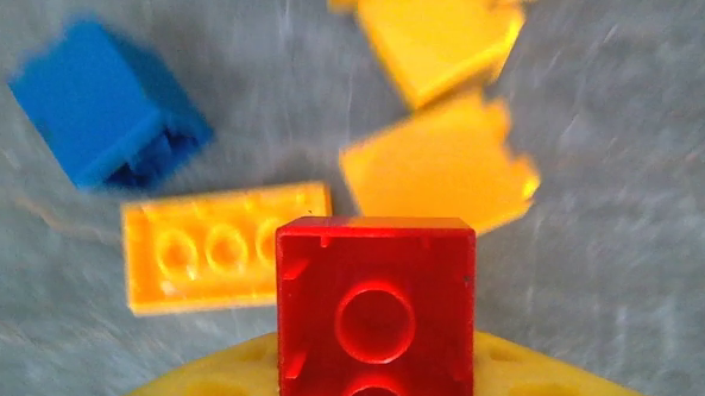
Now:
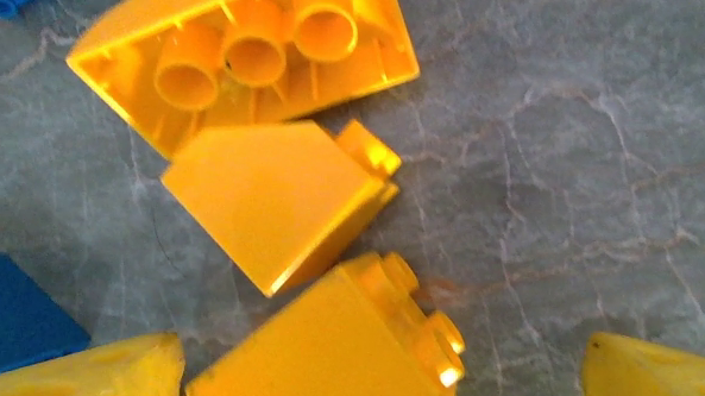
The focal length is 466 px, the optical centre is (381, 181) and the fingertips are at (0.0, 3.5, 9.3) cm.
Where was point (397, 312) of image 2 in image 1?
[505, 141]
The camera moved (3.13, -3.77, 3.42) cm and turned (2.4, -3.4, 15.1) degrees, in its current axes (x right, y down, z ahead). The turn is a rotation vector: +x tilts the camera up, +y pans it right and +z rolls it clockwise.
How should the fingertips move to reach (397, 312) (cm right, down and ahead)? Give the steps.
Same point in image 1: (505, 141)
Lens distortion: small
Without the rotation = (505, 141) rotated by (-2.4, 3.4, -15.1) degrees = (522, 125)
Disparity in y = 125 − 312 = -187 px
Pixels from centre = 125 − 181 = -56 px
Depth = (focal length × move down − pixels from centre × move ahead) ÷ disparity = (466 × (-3.77) − (-56) × 3.42) ÷ (-187) = (-1756.82 − (-191.52)) ÷ (-187) = -1565.3 ÷ (-187) = 8.4 cm
Right of the camera = (x − centre x) × depth ÷ focal length = (397 − 381) × 8.4 ÷ 466 = 0.3 cm
Down from the camera = (y − centre y) × depth ÷ focal length = (312 − 181) × 8.4 ÷ 466 = 2.4 cm
From the fingertips = (right, down, depth) − fingertips = (0.3, 2.4, 8.4) − (0.0, 3.5, 9.3) = (0.3, -1.1, -0.9) cm
Would the fingertips close on that exact spot? maybe
